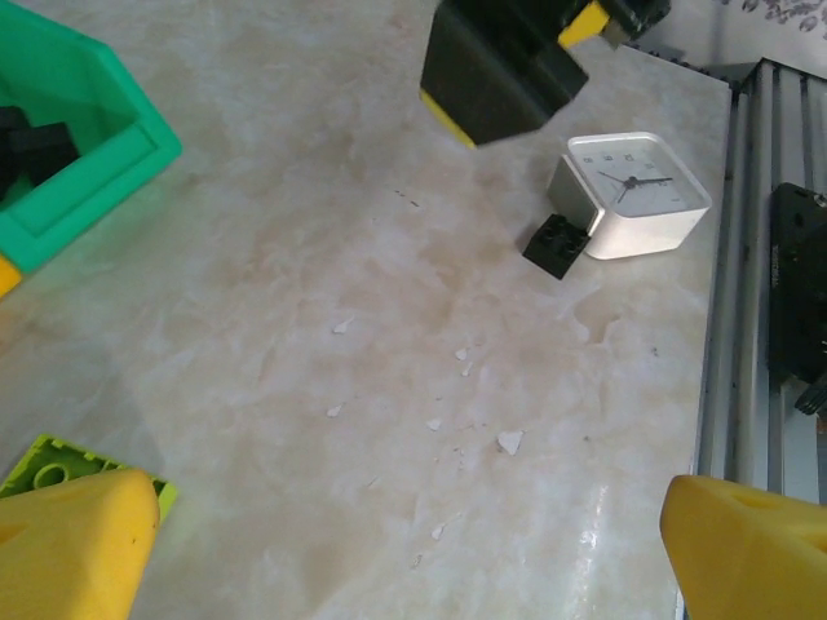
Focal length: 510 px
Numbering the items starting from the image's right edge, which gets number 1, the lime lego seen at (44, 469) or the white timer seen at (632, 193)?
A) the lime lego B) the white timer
B)
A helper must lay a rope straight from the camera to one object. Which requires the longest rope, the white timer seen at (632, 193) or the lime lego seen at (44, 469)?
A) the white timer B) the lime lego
A)
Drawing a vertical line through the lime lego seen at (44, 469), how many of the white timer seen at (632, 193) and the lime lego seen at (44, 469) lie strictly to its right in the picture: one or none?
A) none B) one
B)
